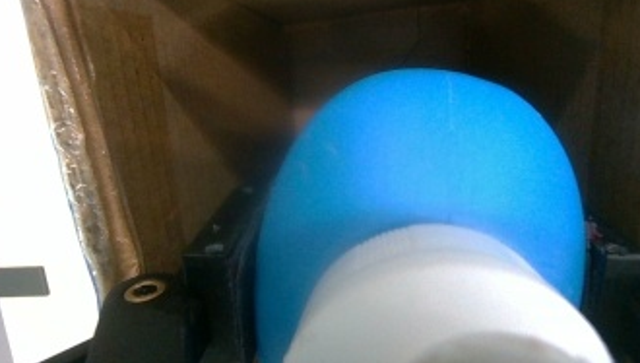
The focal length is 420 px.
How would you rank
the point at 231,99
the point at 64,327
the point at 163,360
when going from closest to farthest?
1. the point at 163,360
2. the point at 231,99
3. the point at 64,327

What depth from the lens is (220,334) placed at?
75 mm

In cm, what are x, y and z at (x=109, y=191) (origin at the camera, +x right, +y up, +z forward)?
(-3.5, -0.2, 7.4)

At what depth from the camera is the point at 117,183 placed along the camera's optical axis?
0.077 m

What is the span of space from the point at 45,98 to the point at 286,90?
0.504 feet

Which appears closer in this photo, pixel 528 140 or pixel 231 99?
pixel 528 140

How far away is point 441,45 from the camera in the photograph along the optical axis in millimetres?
211

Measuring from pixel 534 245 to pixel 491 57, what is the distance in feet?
0.426

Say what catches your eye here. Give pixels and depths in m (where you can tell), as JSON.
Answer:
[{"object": "white cap", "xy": [421, 239]}, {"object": "open cardboard box", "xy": [125, 142], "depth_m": 0.079}]

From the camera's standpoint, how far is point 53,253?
288mm

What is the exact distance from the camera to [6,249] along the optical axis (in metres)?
0.292

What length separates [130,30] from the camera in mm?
83

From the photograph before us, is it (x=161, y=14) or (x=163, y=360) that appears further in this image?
(x=161, y=14)

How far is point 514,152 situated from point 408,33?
15.8 centimetres

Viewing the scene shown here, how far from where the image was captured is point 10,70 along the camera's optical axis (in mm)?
264

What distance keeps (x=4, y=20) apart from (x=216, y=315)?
27.2 centimetres

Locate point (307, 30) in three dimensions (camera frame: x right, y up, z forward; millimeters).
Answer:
(-6, 79, 220)

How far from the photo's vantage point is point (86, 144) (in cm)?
6.9
